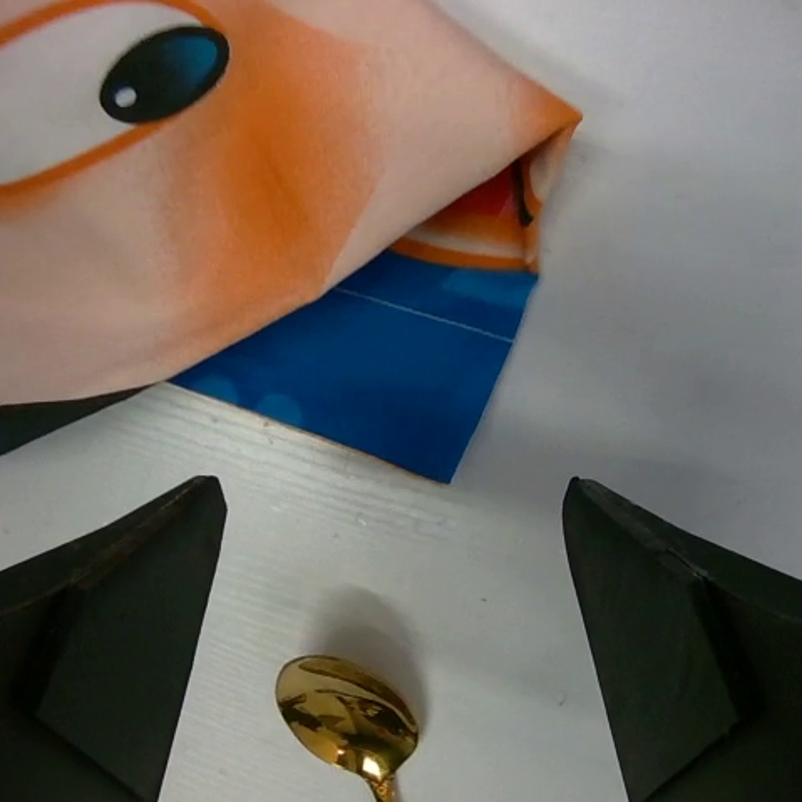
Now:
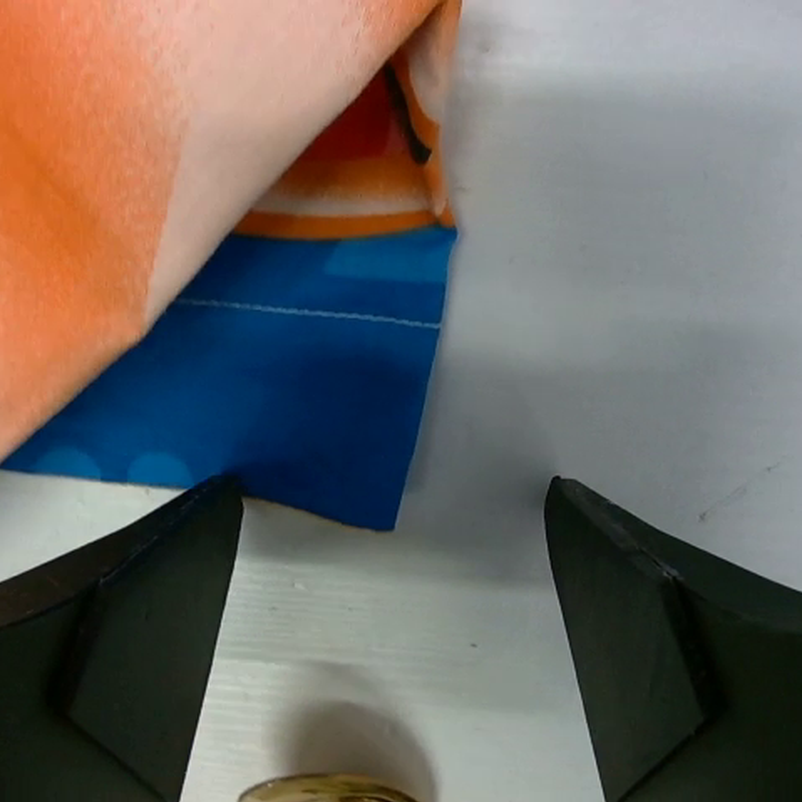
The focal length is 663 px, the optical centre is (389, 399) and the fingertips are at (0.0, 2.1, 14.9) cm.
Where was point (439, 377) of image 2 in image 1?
[503, 380]
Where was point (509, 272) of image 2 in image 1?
[570, 314]
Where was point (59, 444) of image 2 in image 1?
[216, 372]
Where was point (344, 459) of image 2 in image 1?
[421, 424]
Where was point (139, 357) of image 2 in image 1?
[293, 321]
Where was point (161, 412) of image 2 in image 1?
[295, 364]
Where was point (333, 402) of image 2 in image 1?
[423, 381]
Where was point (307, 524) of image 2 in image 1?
[380, 469]
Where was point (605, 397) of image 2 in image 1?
[621, 422]
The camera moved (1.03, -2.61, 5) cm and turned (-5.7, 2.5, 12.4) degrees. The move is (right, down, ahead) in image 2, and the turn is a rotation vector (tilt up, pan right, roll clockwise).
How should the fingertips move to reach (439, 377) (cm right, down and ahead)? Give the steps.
Same point in image 1: (503, 380)
Lens distortion: small
Without the rotation = (503, 380) rotated by (5.7, -2.5, -12.4) degrees = (461, 293)
Parallax in y = 293 − 377 = -84 px
Pixels from centre = 293 − 399 = -106 px
Depth = (focal length × move down − pixels from centre × move ahead) / parallax = (663 × (-2.61) − (-106) × 5) / (-84) = (-1730.43 − (-530)) / (-84) = -1200.43 / (-84) = 14.3 cm
Right of the camera = (x − centre x) × depth / focal length = (439 − 389) × 14.3 / 663 = 1.1 cm
Down from the camera = (y − centre y) × depth / focal length = (377 − 399) × 14.3 / 663 = -0.5 cm
Offset = (right, down, depth) − fingertips = (1.1, -0.5, 14.3) − (0.0, 2.1, 14.9) = (1.1, -2.6, -0.6) cm
If I closed now, would that point be between the fingertips? no
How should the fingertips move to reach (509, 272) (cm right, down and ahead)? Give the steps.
Same point in image 1: (570, 314)
Lens distortion: small
Without the rotation = (570, 314) rotated by (5.7, -2.5, -12.4) degrees = (513, 213)
Parallax in y = 213 − 272 = -59 px
Pixels from centre = 213 − 399 = -186 px
Depth = (focal length × move down − pixels from centre × move ahead) / parallax = (663 × (-2.61) − (-186) × 5) / (-59) = (-1730.43 − (-930)) / (-59) = -800.43 / (-59) = 13.6 cm
Right of the camera = (x − centre x) × depth / focal length = (509 − 389) × 13.6 / 663 = 2.5 cm
Down from the camera = (y − centre y) × depth / focal length = (272 − 399) × 13.6 / 663 = -2.6 cm
Offset = (right, down, depth) − fingertips = (2.5, -2.6, 13.6) − (0.0, 2.1, 14.9) = (2.5, -4.7, -1.3) cm
If I closed now, would that point be between the fingertips? no
